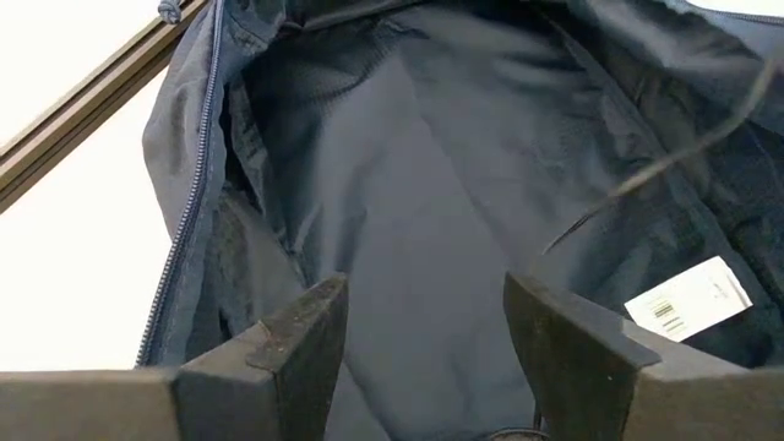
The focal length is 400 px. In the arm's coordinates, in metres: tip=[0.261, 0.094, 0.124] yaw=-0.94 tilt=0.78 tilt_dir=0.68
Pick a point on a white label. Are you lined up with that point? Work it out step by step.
White label: at (693, 300)
Where the gripper would land if lowered vertically: (423, 351)
Error right in the image ≈ 0.157 m
Error up in the image ≈ 0.027 m
Image right, in the arm's axes = (cos(yaw), sin(yaw)) = (cos(-0.94), sin(-0.94)) = (0.590, -0.808)
Image up, in the arm's axes = (-sin(yaw), cos(yaw)) = (0.808, 0.590)
Move = error right · image right + error up · image up = 0.157 · (0.590, -0.808) + 0.027 · (0.808, 0.590) = (0.114, -0.111) m
New position = tip + move = (0.261, 0.094) + (0.114, -0.111) = (0.375, -0.017) m
Length of the move = √(0.114² + (-0.111)²) = 0.159 m
Lined up (within 0.02 m)? 0.159 ≥ 0.02, so no
